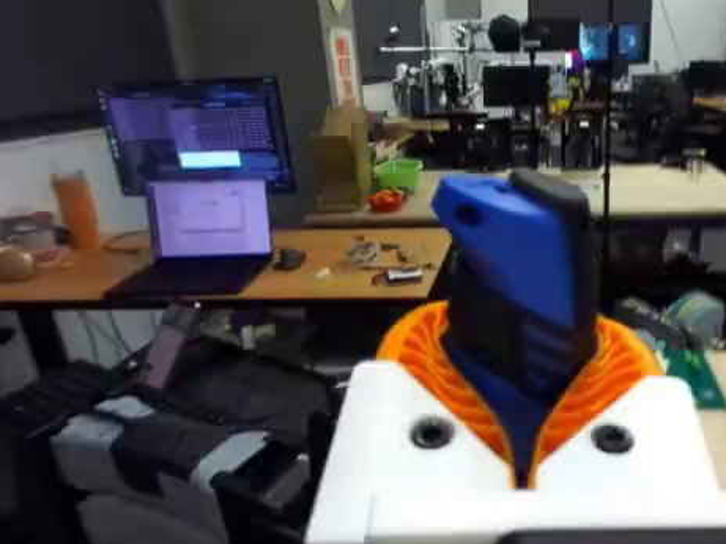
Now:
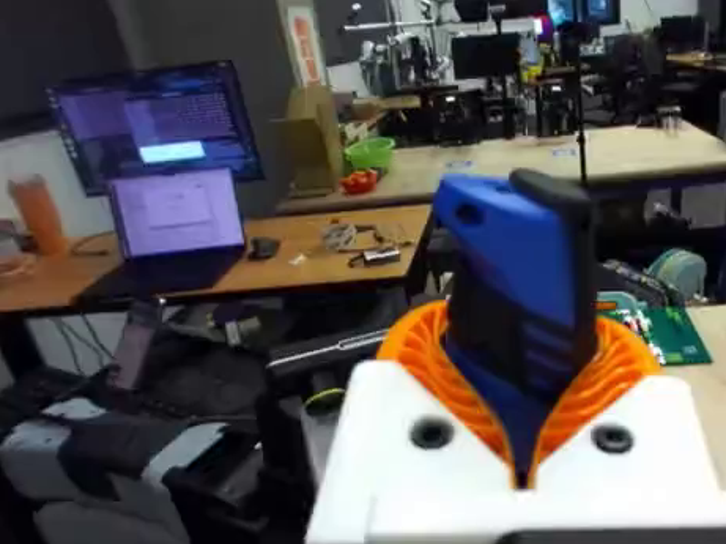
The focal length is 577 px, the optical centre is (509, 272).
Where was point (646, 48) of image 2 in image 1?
[673, 89]
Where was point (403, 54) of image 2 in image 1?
[435, 78]
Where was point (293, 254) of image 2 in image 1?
[318, 267]
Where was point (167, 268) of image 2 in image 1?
[196, 271]
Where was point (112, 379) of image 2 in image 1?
[144, 378]
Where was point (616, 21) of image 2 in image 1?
[645, 61]
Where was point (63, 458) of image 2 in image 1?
[115, 453]
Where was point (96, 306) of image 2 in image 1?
[124, 303]
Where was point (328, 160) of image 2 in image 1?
[357, 177]
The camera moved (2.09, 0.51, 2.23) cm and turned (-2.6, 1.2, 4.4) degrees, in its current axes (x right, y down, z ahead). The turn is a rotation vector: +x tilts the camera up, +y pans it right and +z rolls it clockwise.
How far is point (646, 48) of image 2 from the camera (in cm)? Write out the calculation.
Same point in image 1: (673, 89)
Lens distortion: small
Corrected for the turn = (673, 89) rotated by (2.6, -1.2, -4.4) degrees = (647, 49)
Shift in x = 647 - 646 = 1 px, too small to triangulate
Depth ≈ 528.8 cm
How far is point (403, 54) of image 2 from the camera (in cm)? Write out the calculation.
Same point in image 1: (435, 78)
Lens distortion: small
Corrected for the turn = (435, 78) rotated by (2.6, -1.2, -4.4) degrees = (405, 55)
Shift in x = 405 - 403 = 2 px, too small to triangulate
Depth ≈ 412.9 cm
